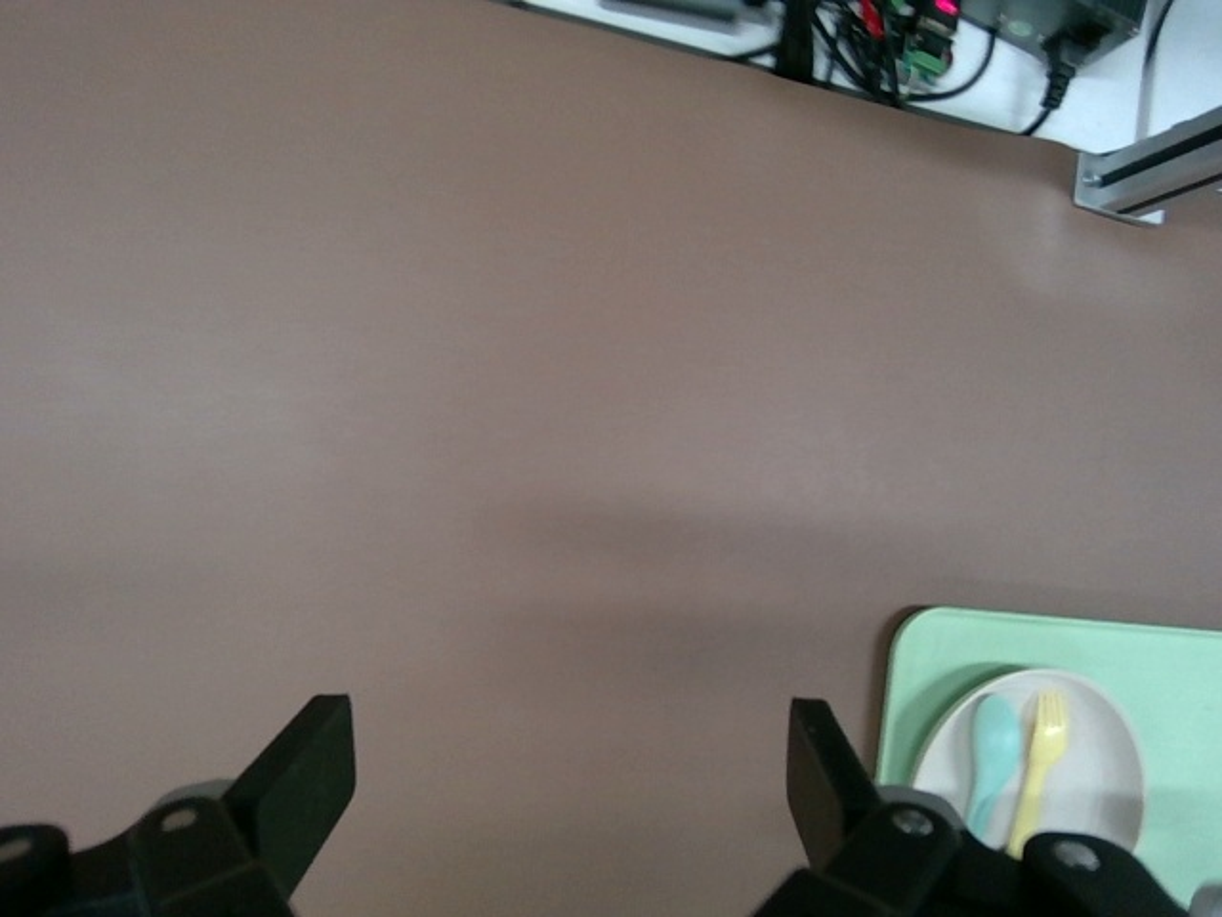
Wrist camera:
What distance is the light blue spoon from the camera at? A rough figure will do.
Somewhere near 521 millimetres.
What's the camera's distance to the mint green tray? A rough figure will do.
I'd say 568 millimetres.
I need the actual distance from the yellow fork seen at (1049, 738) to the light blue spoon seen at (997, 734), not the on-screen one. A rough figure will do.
Straight line: 42 millimetres.
